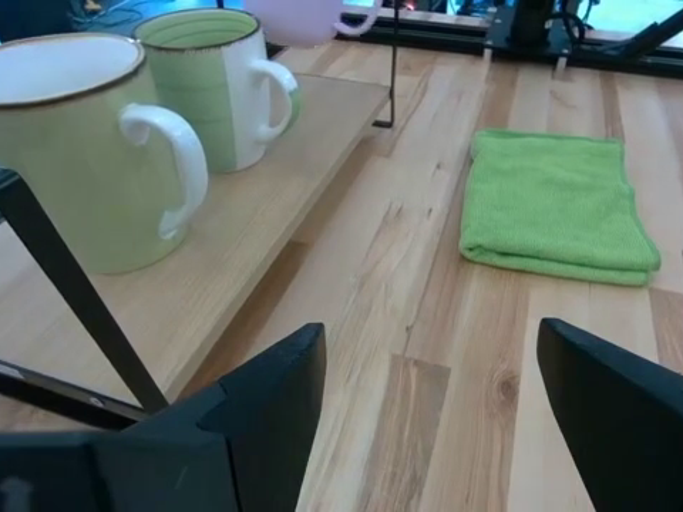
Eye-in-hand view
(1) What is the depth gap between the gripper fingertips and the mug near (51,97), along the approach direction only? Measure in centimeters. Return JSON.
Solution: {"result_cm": 13.0}
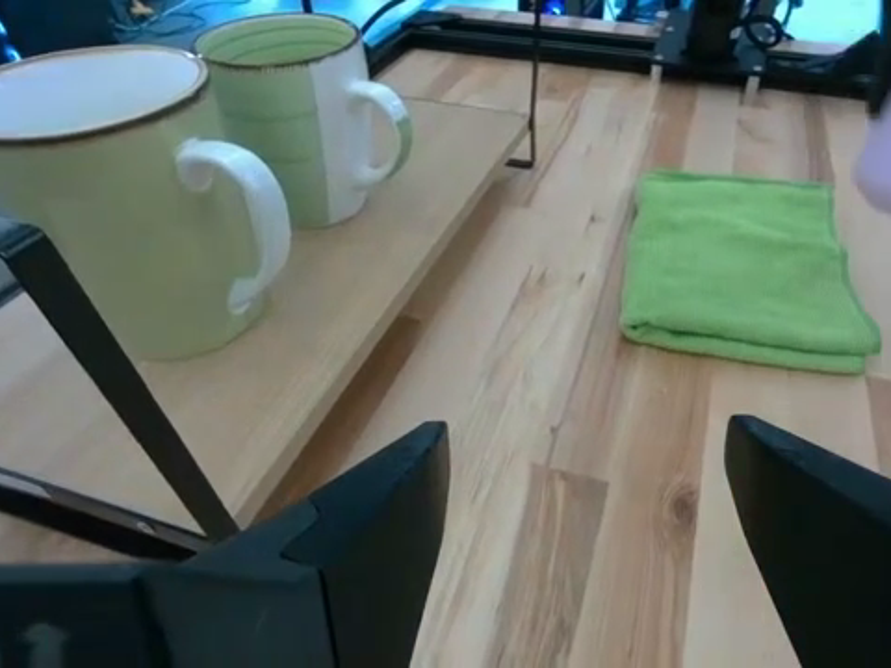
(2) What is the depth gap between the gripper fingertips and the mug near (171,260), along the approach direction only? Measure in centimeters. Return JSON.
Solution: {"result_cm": 15.8}
